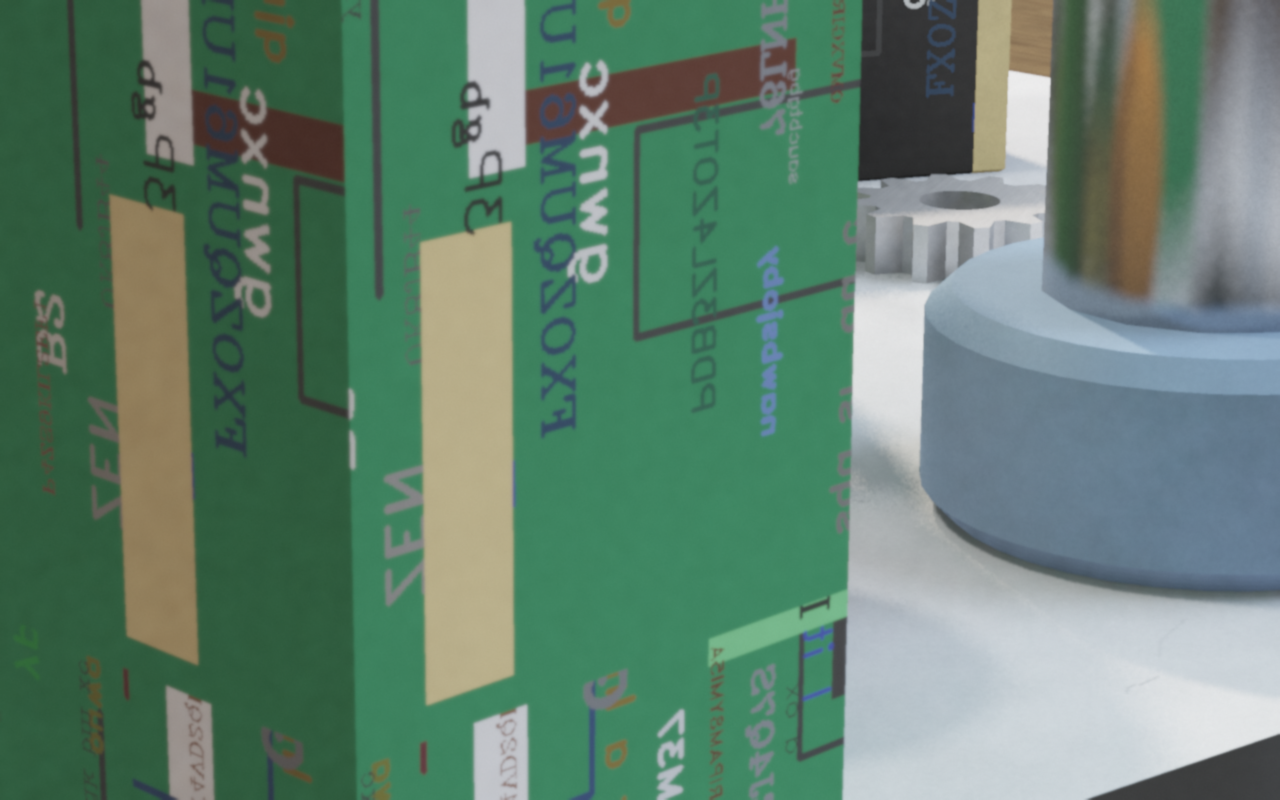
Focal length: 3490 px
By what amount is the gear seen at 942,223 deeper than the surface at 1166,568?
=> roughly 169 millimetres
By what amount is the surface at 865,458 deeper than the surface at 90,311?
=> roughly 268 millimetres
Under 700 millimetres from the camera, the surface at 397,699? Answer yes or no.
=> yes
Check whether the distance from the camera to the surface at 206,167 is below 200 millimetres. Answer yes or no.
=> no
